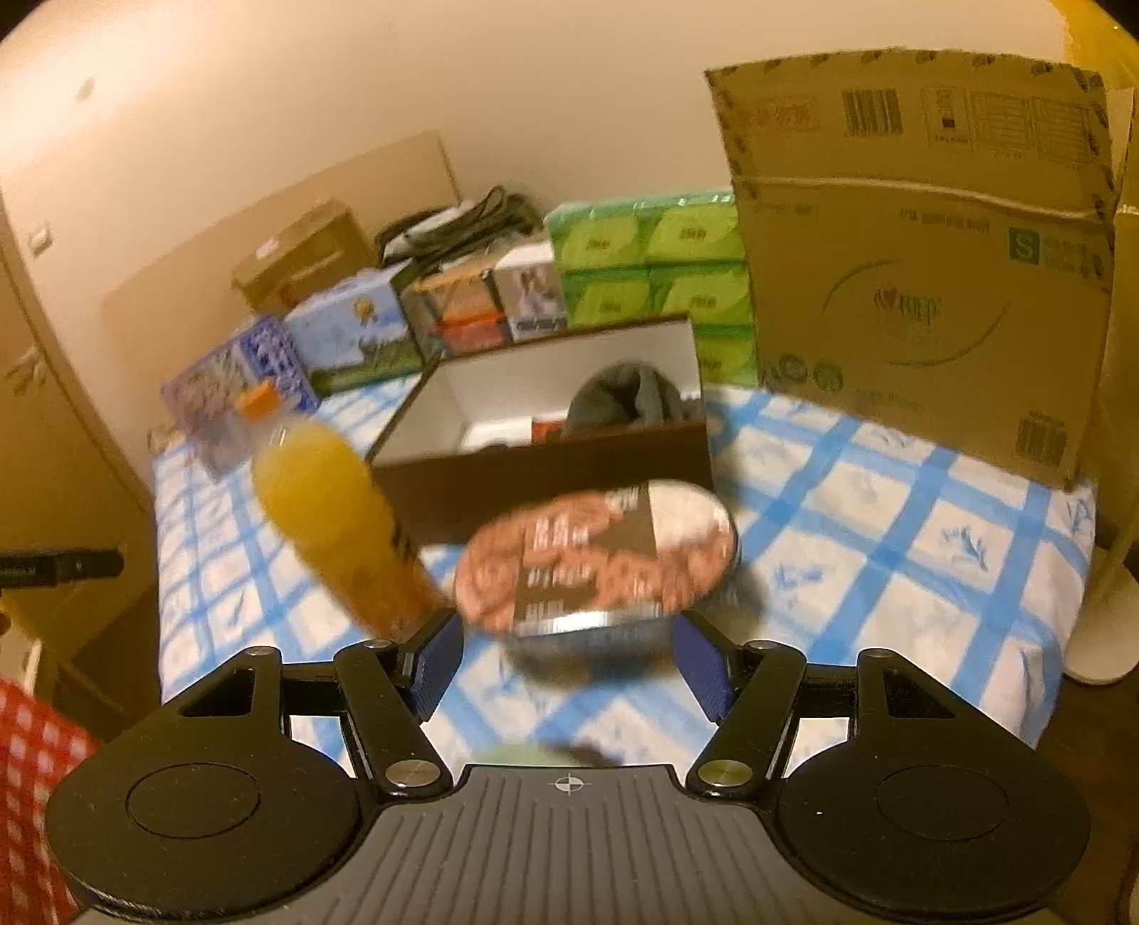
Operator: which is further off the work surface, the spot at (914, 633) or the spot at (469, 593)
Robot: The spot at (469, 593) is higher.
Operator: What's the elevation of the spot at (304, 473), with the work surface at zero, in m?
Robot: It's 0.204 m up.
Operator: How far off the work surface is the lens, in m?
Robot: The camera is at 0.356 m.
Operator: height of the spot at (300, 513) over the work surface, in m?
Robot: It's 0.181 m up.
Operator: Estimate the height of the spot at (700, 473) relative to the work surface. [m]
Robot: It's 0.064 m up.
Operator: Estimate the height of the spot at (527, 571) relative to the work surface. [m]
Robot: It's 0.083 m up.
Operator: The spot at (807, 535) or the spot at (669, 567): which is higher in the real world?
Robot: It's the spot at (669, 567).
